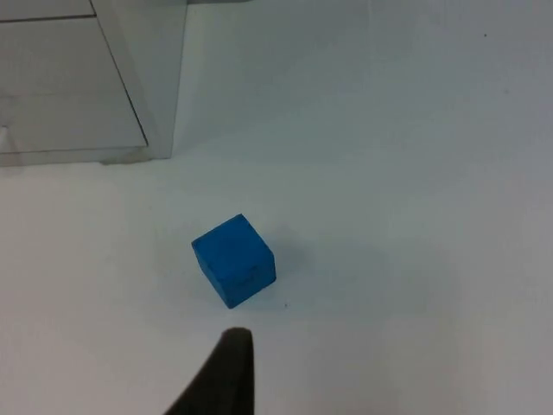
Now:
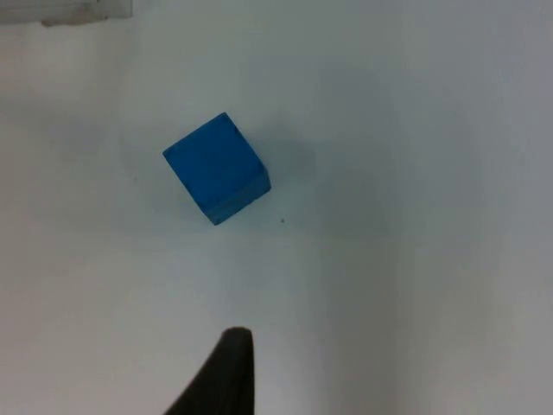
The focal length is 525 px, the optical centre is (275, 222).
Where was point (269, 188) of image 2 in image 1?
[274, 279]
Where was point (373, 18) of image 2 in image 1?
[354, 158]
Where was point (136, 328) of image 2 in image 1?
[156, 397]
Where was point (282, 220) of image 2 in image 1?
[286, 304]
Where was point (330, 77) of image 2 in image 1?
[323, 198]
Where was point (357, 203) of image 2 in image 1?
[348, 290]
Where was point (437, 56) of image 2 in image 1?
[405, 183]
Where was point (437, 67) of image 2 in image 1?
[405, 191]
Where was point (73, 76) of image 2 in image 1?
[122, 199]
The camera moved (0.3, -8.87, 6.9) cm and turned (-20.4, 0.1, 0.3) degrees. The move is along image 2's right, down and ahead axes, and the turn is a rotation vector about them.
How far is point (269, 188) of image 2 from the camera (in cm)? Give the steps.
Same point in image 1: (274, 279)
Lens distortion: small
Without the rotation = (274, 279) rotated by (20.4, -0.1, -0.3) degrees = (273, 89)
Shift in y = 89 - 188 = -99 px
Pixels from centre = 89 - 222 = -133 px
Depth = (focal length · move down - pixels from centre · move ahead) / shift = (525 · (-8.87) - (-133) · 6.9) / (-99) = (-4656.75 - (-917.7)) / (-99) = -3739.05 / (-99) = 37.8 cm
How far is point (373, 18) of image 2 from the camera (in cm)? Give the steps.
Same point in image 1: (354, 158)
Lens distortion: small
Without the rotation = (354, 158) rotated by (20.4, -0.1, -0.3) degrees = (361, -50)
Shift in y = -50 - 18 = -68 px
Pixels from centre = -50 - 222 = -272 px
Depth = (focal length · move down - pixels from centre · move ahead) / shift = (525 · (-8.87) - (-272) · 6.9) / (-68) = (-4656.75 - (-1876.8)) / (-68) = -2779.95 / (-68) = 40.9 cm
